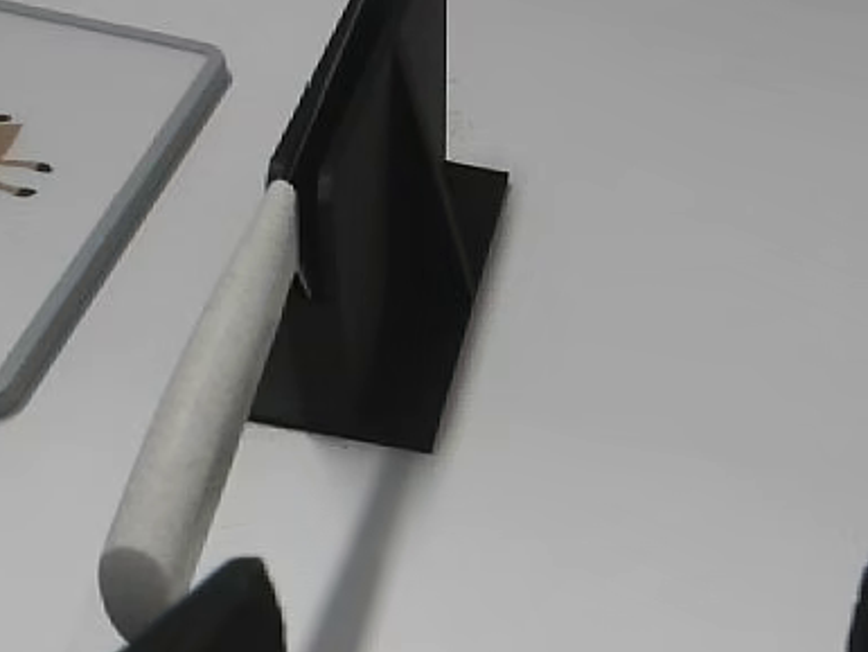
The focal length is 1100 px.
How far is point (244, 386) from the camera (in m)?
0.289
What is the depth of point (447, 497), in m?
0.407
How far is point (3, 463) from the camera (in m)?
0.394
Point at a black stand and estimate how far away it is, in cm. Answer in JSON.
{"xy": [384, 217], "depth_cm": 40.0}
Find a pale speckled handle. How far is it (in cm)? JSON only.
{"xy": [199, 416], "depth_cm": 27.4}
